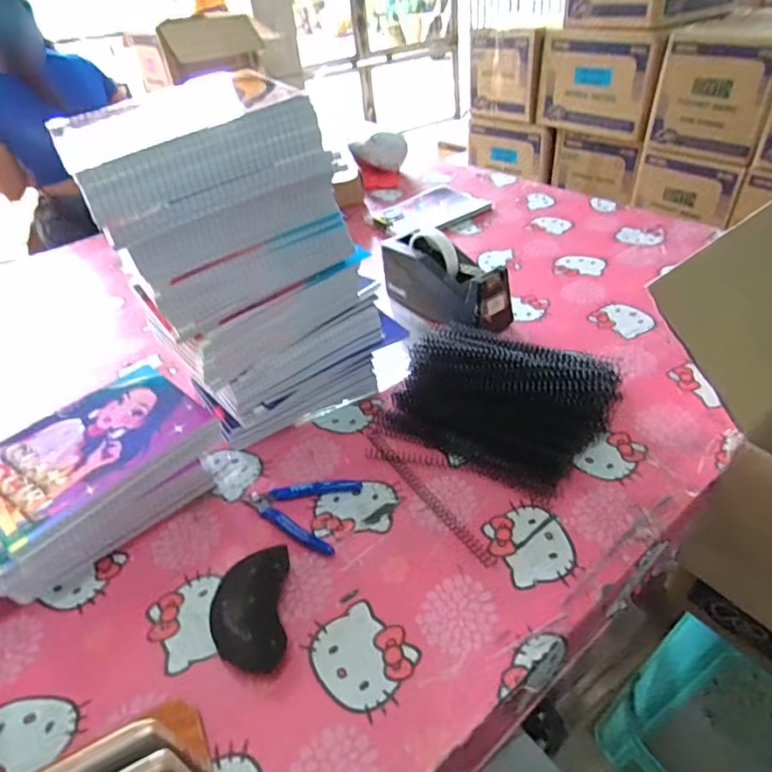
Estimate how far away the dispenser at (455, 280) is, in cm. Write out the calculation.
Opposite edges: (381, 246), (513, 320)
Actual size parallel to the image plane ≈ 21.8 cm
Apparent size = √((513 - 381)² + (320 - 246)²) = 151 px
Focal length ≈ 530 px
Depth = focal length · actual size / apparent size = 530 · 21.8 / 151 = 76.5 cm
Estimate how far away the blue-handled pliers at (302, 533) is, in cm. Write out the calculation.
Opposite edges: (250, 494), (356, 494)
Actual size parallel to the image plane ≈ 10.9 cm
Apparent size = 356 - 250 = 106 px
Depth = focal length · actual size / apparent size = 530 · 10.9 / 106 = 54.5 cm
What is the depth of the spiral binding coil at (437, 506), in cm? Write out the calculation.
Opposite edges: (369, 428), (495, 559)
Actual size parallel to the image plane ≈ 18.7 cm
Apparent size = √((495 - 369)² + (559 - 428)²) = 182 px
Depth = focal length · actual size / apparent size = 530 · 18.7 / 182 = 54.5 cm
